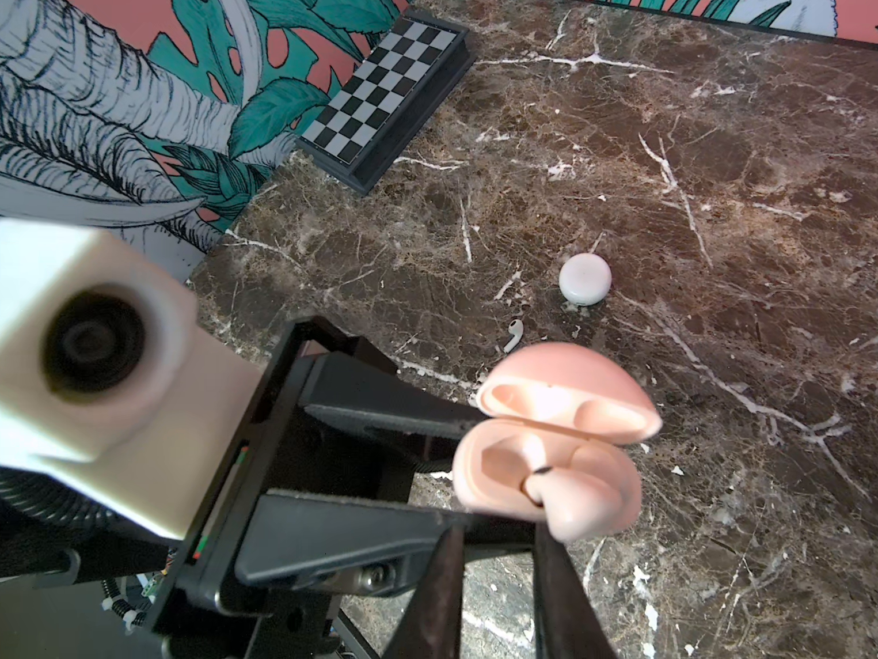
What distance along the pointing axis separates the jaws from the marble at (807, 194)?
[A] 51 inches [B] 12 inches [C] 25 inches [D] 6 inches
B
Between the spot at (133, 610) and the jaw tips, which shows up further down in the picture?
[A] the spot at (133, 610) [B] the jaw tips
A
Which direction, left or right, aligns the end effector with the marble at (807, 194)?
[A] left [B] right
B
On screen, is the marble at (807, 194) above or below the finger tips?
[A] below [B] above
B
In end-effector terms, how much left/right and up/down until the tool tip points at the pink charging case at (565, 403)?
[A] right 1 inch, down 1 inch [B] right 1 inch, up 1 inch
B
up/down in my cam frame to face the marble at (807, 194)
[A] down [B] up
B
